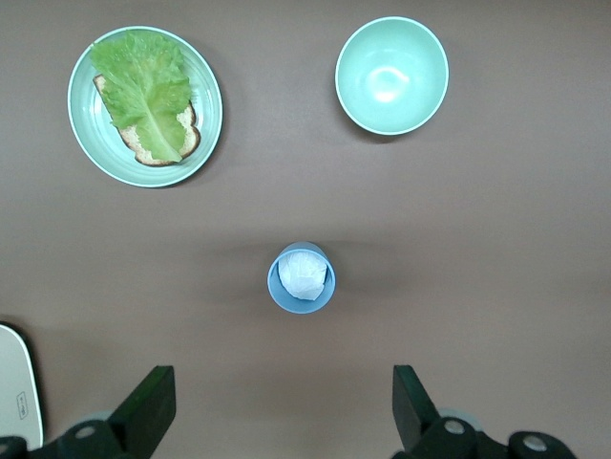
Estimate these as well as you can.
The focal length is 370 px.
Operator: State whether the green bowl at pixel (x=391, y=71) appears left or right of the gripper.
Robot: right
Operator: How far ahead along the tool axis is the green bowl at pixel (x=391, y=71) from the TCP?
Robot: about 33.2 centimeters
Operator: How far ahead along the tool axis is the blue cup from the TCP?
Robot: about 30.5 centimeters
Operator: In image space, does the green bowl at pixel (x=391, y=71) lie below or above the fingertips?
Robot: above
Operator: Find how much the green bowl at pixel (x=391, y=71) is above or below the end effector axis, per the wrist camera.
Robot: up 24.3 centimeters
